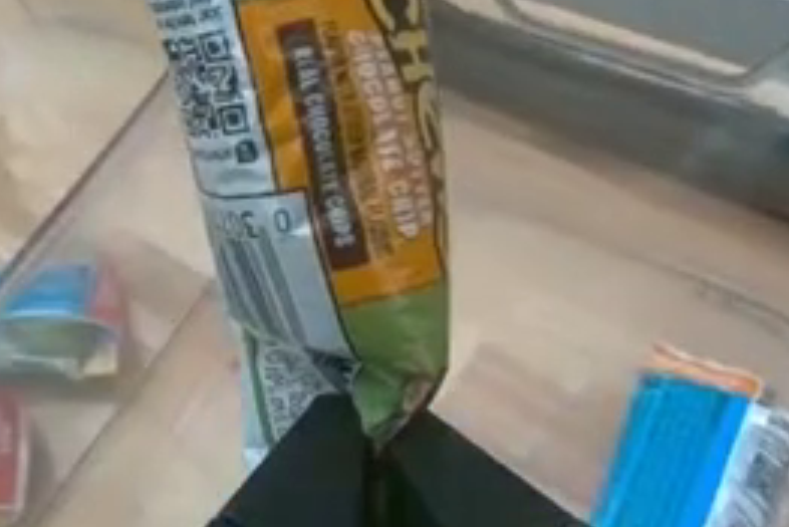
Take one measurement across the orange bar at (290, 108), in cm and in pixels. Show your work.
Physical size ≈ 2.6 cm
Opposite edges: (179, 110), (438, 107)
Size in pixels = √((438 − 179)² + (110 − 107)²) = 259 px
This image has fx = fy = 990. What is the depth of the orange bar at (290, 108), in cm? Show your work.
Distance from the camera = focal length × physical size ÷ size in pixels = 990 × 2.6 ÷ 259 = 9.9 cm
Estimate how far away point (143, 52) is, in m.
0.355
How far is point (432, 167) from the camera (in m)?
0.100
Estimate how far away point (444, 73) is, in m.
0.314
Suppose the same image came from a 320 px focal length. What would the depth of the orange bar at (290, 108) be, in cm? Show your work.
Distance from the camera = focal length × physical size ÷ size in pixels = 320 × 2.6 ÷ 259 = 3.2 cm
